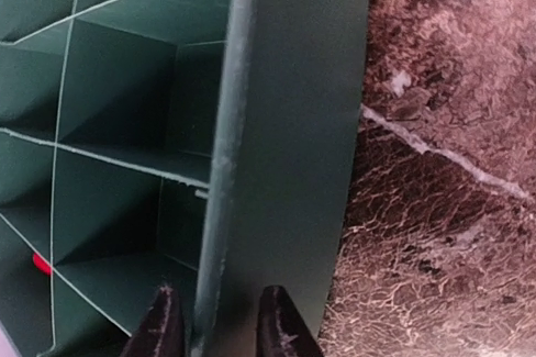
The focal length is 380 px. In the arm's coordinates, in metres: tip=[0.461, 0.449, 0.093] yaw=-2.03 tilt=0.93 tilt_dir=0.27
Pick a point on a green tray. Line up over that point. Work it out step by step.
Green tray: pixel (175, 66)
Spot straight below the gripper: (223, 308)
Gap right in the image ≈ -0.095 m
Gap up in the image ≈ 0.093 m
Image right, in the arm's axes = (cos(yaw), sin(yaw)) = (cos(-2.03), sin(-2.03)) = (-0.443, -0.896)
Image up, in the arm's axes = (-sin(yaw), cos(yaw)) = (0.896, -0.443)
Move = gap right * image right + gap up * image up = -0.095 * (-0.443, -0.896) + 0.093 * (0.896, -0.443) = (0.125, 0.044) m
Goal = tip + move = (0.461, 0.449) + (0.125, 0.044) = (0.586, 0.493) m
Distance to move = sqrt(0.125^2 + 0.044^2) = 0.133 m
Already lined up (within 0.02 m)? 0.133 >= 0.02, so no
